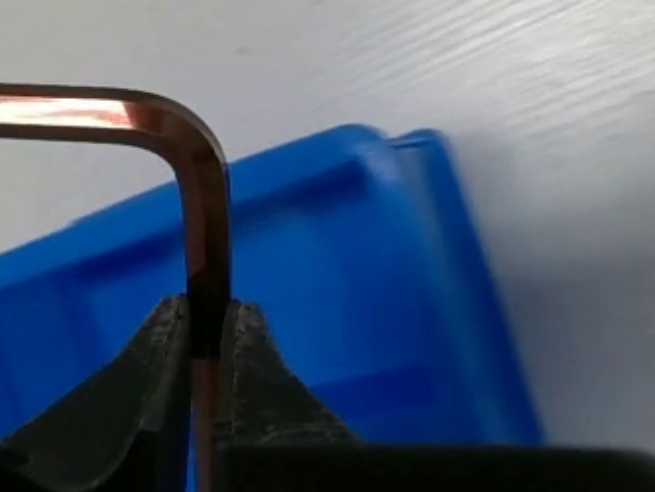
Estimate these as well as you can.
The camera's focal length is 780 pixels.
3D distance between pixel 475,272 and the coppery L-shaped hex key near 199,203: 16.6 centimetres
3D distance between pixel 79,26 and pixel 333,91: 12.6 centimetres
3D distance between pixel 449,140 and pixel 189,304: 17.3 centimetres
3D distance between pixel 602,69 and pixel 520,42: 2.9 centimetres
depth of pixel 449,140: 28.9 centimetres
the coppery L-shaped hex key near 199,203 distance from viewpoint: 13.1 centimetres
